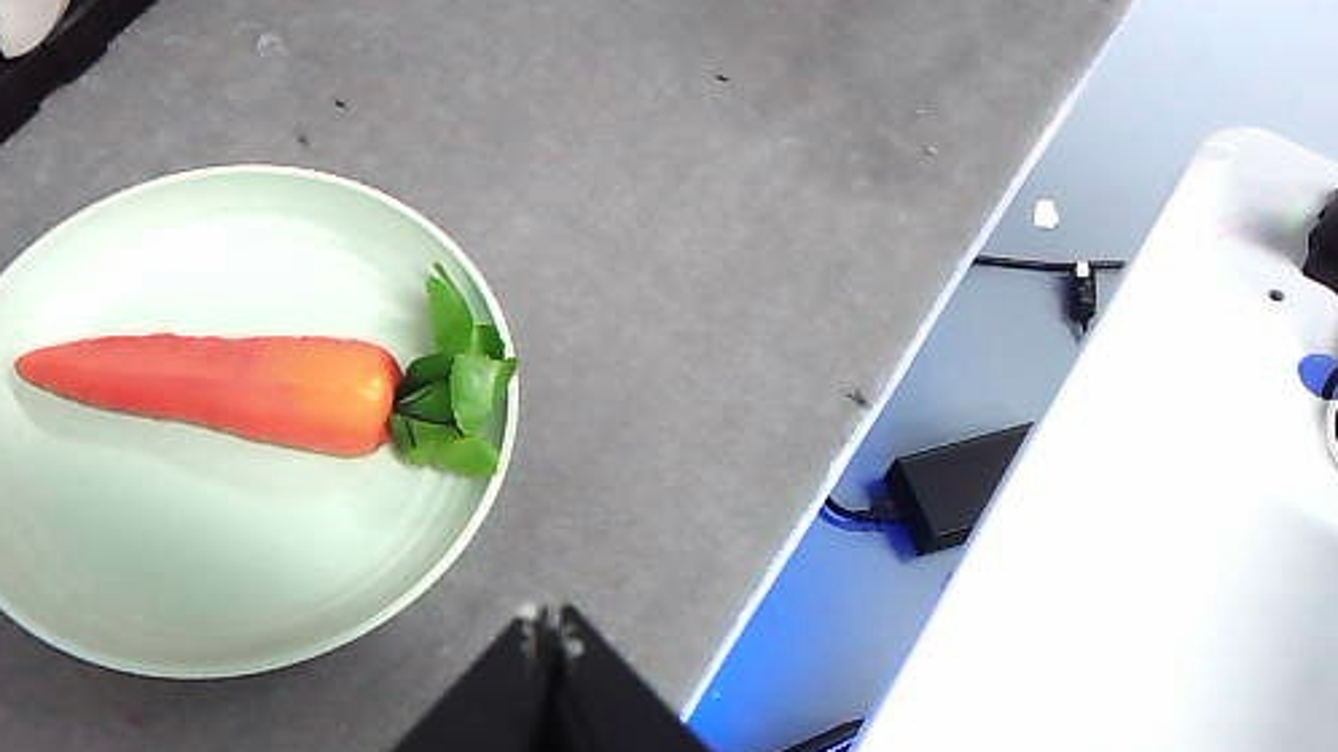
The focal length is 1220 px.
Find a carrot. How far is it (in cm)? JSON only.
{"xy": [304, 393], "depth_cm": 41.8}
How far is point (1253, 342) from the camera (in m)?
0.470
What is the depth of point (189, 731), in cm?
40.0
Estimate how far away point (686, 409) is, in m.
0.460
